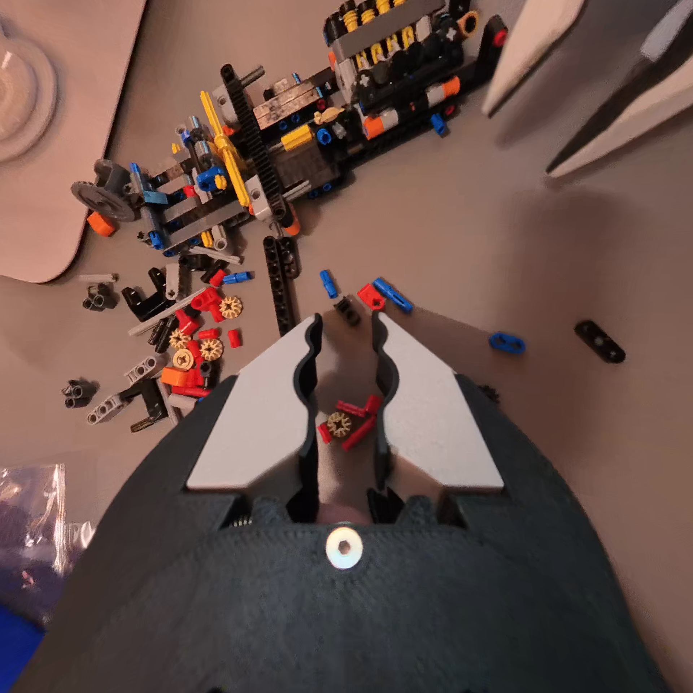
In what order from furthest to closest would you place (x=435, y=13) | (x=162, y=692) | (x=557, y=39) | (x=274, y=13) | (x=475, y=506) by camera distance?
(x=274, y=13)
(x=435, y=13)
(x=557, y=39)
(x=475, y=506)
(x=162, y=692)

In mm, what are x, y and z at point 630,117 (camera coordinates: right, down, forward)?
(92, -74, 94)

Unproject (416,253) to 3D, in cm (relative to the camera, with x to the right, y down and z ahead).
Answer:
(3.7, -4.9, 15.3)

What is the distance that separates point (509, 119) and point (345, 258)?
0.359 ft

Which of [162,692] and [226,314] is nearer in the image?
[162,692]

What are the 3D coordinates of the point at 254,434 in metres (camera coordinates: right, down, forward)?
(-0.023, 0.022, 0.074)

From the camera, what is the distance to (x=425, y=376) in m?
0.093

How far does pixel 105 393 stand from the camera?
0.580 ft

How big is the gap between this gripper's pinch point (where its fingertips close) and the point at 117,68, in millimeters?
222

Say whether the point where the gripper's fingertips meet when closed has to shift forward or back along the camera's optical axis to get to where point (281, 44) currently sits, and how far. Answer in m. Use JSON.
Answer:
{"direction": "forward", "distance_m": 0.022}

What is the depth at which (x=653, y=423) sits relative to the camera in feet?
0.430

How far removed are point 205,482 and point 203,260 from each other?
0.139 meters

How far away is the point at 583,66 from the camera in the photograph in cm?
14.6

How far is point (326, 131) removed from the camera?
0.141m

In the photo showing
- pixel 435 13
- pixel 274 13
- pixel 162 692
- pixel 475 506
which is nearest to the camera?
pixel 162 692

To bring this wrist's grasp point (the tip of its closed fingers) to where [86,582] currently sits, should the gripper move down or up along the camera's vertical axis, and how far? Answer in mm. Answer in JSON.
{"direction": "down", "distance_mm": 55}

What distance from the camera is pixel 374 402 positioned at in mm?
145

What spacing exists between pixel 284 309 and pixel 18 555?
205mm

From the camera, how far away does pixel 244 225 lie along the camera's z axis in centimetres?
17.0

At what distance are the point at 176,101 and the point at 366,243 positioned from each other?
0.507ft

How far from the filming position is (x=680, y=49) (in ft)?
0.286

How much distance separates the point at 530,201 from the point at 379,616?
0.578 ft

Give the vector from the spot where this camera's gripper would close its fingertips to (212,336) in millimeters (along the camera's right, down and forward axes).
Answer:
(-76, 10, 12)

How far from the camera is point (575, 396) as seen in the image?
13.7cm

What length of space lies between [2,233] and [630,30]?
0.380m

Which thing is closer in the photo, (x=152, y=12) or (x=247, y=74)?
(x=247, y=74)
